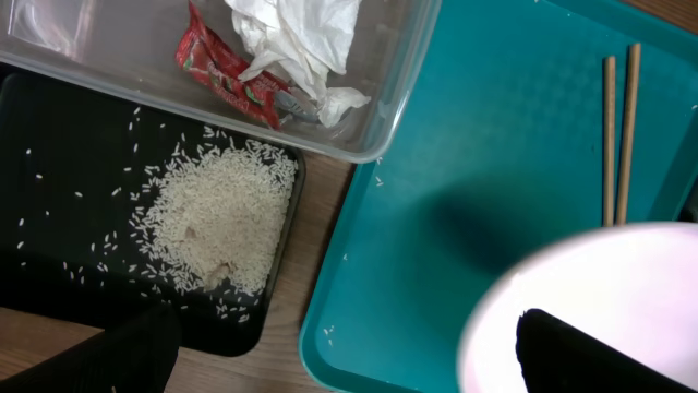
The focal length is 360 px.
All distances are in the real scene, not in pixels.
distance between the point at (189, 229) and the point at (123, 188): 6.5 centimeters
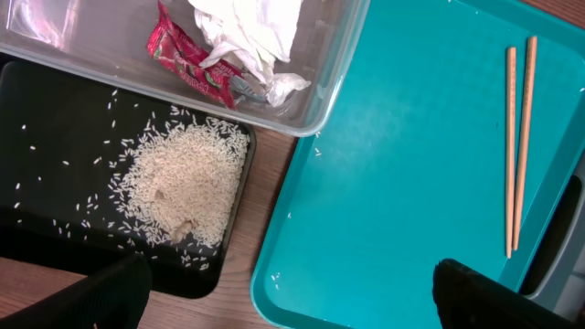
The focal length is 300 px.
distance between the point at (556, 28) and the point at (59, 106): 52.2 centimeters
